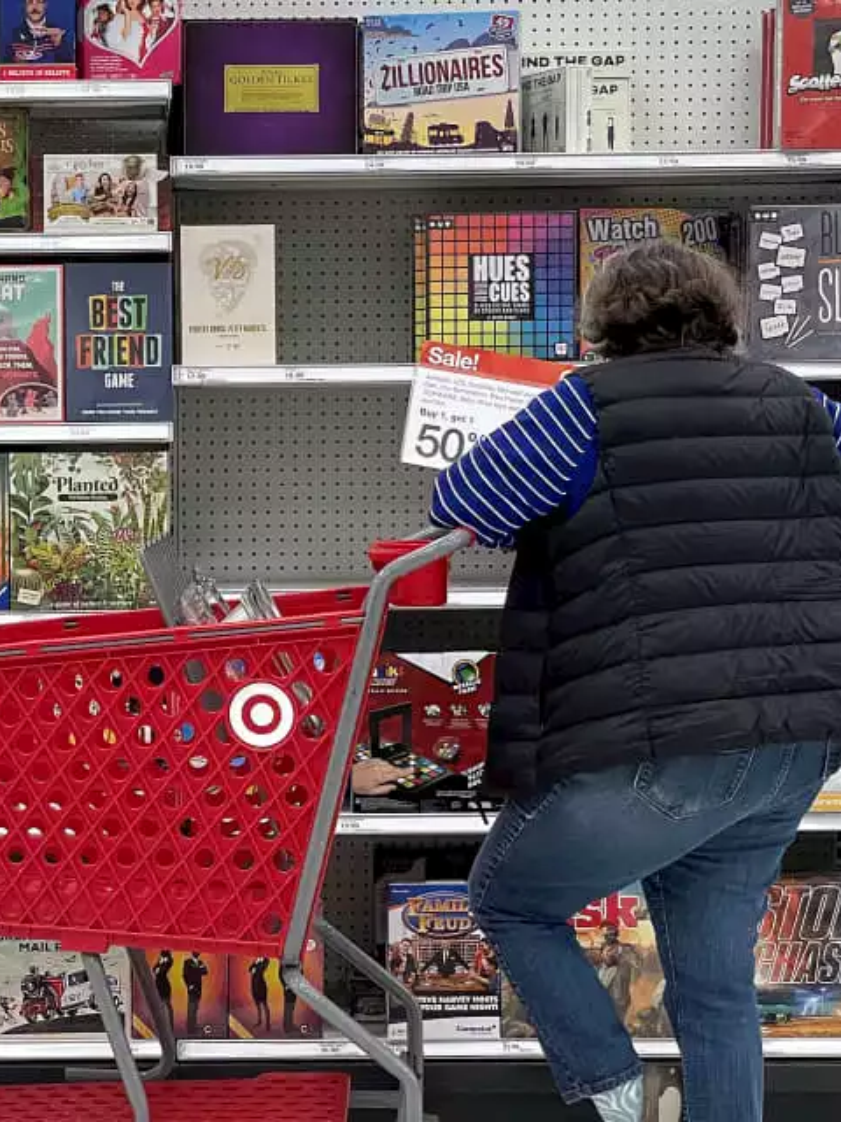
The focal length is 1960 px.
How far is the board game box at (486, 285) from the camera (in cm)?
373.4
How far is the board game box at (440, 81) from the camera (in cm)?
367.8
